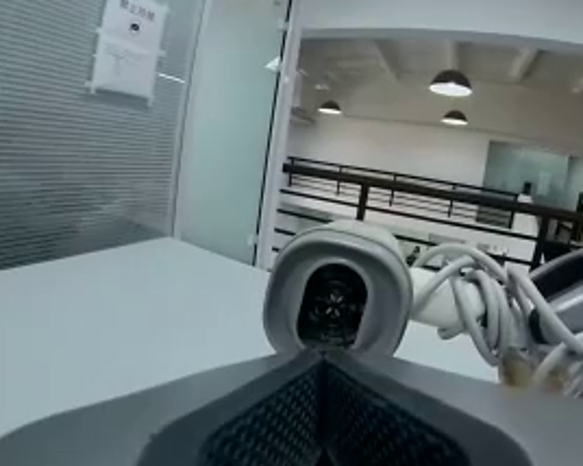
The camera sees point column 98, row 162 at a depth of 117.9 cm.
In this image, the depth of point column 283, row 92 is roughly 221.2 cm.
Looking through the camera, point column 151, row 7 is about 114.0 cm away.
The distance from the camera to point column 342, row 140 is 484.9 cm.
The depth of point column 177, row 221 minus the depth of point column 68, row 308 comes out to 110.0 cm.
Point column 162, row 277 is at a depth of 73.4 cm.
